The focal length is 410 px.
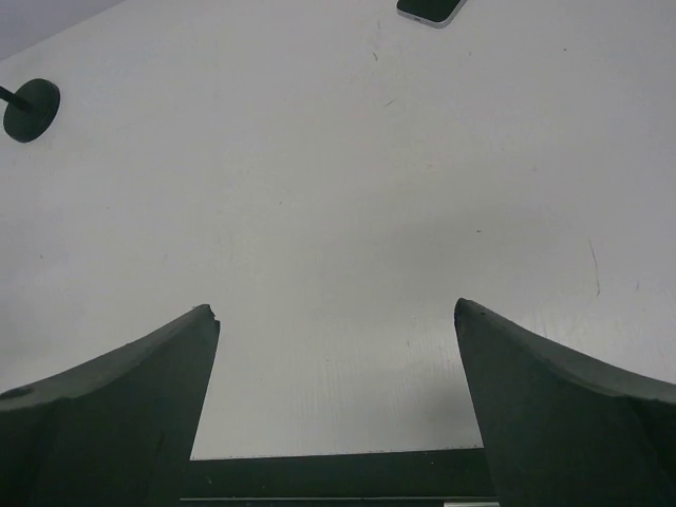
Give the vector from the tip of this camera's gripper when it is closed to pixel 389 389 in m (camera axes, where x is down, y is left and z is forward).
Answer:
(0.097, -0.045, 0.214)

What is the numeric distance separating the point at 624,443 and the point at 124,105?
0.688m

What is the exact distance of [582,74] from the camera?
37.4cm

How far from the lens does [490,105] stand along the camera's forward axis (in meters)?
0.398

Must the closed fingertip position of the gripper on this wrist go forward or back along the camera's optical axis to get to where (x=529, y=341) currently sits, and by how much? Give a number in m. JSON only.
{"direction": "back", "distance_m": 0.049}

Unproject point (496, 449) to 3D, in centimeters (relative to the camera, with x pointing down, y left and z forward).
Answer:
(5.1, -4.2, 11.0)

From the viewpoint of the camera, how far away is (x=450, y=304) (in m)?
0.362

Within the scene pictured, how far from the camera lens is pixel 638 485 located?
0.062 m

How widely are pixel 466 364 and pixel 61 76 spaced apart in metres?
0.802

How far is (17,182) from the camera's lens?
0.640 m

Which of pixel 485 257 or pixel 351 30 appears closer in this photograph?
pixel 485 257

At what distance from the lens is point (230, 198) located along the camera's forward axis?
1.574 feet

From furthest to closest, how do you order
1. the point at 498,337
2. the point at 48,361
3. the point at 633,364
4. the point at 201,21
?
the point at 201,21
the point at 48,361
the point at 633,364
the point at 498,337

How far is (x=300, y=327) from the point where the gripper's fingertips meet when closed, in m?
0.265

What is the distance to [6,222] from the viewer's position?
0.623 meters

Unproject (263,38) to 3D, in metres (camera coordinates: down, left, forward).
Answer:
(-0.285, 0.098, 0.528)

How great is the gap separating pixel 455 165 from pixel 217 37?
0.388 metres

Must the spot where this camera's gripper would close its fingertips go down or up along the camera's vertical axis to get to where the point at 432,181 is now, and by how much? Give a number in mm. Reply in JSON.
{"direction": "up", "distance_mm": 93}

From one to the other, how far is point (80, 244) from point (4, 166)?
0.846 feet

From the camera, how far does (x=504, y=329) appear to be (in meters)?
0.109

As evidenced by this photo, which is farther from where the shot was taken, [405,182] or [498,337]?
[405,182]

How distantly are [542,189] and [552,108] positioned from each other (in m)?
0.081

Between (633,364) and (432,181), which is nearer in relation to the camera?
(633,364)

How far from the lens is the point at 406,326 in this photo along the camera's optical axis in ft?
1.218

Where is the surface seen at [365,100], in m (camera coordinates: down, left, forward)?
(-0.173, -0.029, 0.449)

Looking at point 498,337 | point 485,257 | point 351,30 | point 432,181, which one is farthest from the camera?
point 351,30

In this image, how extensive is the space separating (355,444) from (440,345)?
115 mm
